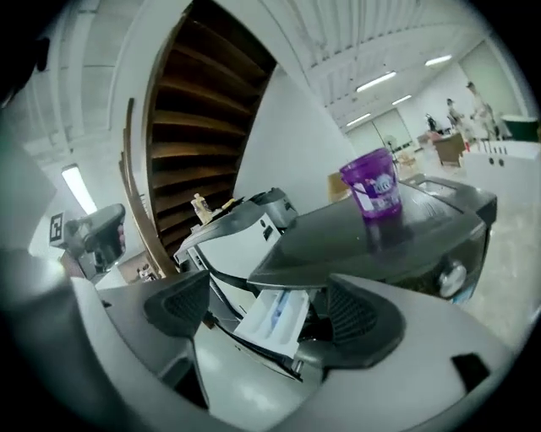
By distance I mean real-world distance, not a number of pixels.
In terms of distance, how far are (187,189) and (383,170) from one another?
173.5 cm

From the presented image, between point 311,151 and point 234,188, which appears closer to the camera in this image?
point 311,151

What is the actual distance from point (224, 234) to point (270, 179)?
1.32m

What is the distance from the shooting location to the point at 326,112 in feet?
4.99

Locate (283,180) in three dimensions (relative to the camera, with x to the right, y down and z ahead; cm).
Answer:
(19.9, -43.6, 169.7)

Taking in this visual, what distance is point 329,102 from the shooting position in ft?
8.25

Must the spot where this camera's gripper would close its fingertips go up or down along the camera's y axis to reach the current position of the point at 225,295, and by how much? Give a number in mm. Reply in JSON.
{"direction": "down", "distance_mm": 435}

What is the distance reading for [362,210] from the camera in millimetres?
350

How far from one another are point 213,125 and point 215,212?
98.0 centimetres

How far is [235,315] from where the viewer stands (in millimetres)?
661

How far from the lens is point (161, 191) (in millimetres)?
1085

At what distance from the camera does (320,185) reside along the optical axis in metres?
1.55

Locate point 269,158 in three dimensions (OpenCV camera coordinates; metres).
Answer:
(0.004, -0.742, 1.647)

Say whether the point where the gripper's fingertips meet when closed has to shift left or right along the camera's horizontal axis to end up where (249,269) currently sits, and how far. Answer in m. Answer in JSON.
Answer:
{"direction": "left", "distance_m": 0.089}

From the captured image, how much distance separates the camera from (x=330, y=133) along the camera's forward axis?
130.9cm

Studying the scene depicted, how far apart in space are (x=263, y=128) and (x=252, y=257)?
5.284 ft

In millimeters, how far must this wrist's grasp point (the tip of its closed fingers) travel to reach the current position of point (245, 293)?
621

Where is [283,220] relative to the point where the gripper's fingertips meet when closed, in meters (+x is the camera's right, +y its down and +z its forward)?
(0.151, 0.023, 1.138)

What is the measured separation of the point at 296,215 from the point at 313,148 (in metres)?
0.86

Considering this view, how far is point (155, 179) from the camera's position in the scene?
3.029 feet

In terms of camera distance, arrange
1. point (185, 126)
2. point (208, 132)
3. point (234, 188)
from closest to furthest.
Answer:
point (185, 126) < point (208, 132) < point (234, 188)

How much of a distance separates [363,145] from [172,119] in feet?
21.36

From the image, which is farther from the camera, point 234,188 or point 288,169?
point 234,188

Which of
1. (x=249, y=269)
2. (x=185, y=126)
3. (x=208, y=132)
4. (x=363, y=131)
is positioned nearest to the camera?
(x=249, y=269)

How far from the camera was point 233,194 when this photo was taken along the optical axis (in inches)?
81.38

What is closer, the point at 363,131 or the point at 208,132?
the point at 208,132

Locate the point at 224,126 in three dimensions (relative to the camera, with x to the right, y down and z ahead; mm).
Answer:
(-499, -977, 1230)
